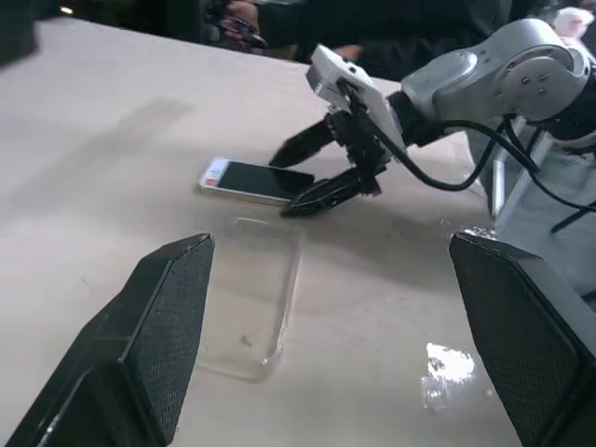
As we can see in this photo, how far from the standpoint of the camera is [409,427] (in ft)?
0.610

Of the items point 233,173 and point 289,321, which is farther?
point 233,173

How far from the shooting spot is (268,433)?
17.4 centimetres

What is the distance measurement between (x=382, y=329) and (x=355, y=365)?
0.033 metres

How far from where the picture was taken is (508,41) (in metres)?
0.254

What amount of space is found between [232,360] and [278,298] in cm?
5.2

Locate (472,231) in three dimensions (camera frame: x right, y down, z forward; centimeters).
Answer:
(15.5, 0.6, 32.4)

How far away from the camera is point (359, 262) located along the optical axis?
27.7 cm

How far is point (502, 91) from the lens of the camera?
262 mm

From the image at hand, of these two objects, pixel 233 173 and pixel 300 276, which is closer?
pixel 300 276

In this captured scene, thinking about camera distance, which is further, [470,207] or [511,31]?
[470,207]

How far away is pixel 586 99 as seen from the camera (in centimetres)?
26.3

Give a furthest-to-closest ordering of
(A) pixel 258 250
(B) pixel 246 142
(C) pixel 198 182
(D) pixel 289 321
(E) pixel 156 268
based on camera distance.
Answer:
(B) pixel 246 142, (C) pixel 198 182, (A) pixel 258 250, (D) pixel 289 321, (E) pixel 156 268

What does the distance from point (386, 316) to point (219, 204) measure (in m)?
0.164

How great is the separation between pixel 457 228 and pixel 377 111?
0.136m

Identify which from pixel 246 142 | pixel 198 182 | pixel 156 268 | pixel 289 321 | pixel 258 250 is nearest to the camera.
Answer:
pixel 156 268

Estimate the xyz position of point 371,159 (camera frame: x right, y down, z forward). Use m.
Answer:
(0.056, -0.050, 0.280)

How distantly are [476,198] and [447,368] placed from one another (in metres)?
0.210

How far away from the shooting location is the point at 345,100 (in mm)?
260

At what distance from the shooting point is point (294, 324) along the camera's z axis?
22.7 centimetres

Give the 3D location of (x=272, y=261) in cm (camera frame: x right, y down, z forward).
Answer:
(-1.9, 2.6, 26.6)

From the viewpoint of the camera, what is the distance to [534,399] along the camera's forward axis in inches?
2.60

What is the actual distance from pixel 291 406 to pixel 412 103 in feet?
0.759
